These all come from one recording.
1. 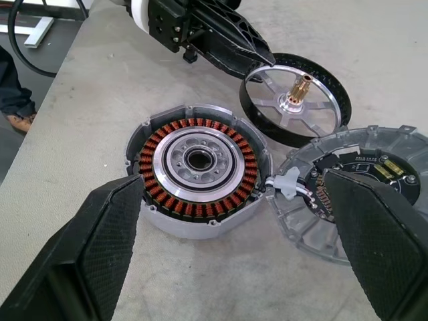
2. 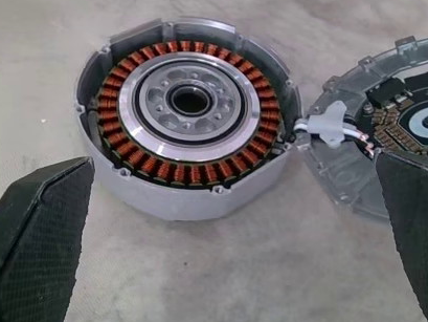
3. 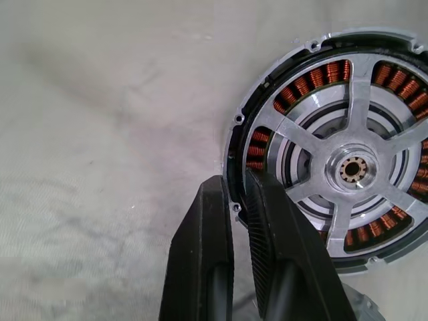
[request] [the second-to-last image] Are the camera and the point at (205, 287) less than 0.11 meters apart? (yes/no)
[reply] No.
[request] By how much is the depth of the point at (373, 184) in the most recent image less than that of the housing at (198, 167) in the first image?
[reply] 0.059 meters.
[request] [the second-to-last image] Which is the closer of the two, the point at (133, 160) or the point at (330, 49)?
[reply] The point at (133, 160).
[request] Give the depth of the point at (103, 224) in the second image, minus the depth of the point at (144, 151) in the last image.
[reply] 0.047 meters.
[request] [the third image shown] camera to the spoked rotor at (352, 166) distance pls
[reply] Around 0.111 meters.
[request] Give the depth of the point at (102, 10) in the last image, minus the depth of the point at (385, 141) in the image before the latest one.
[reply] -0.039 meters.
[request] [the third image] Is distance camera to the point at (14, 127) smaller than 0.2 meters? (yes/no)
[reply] Yes.
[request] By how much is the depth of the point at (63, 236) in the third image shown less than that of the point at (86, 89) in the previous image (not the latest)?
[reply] 0.055 meters.
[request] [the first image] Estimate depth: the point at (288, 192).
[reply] Around 0.148 meters.
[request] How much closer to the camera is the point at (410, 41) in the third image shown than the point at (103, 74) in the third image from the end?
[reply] 0.145 meters.
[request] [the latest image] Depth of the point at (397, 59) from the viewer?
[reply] Around 0.104 meters.
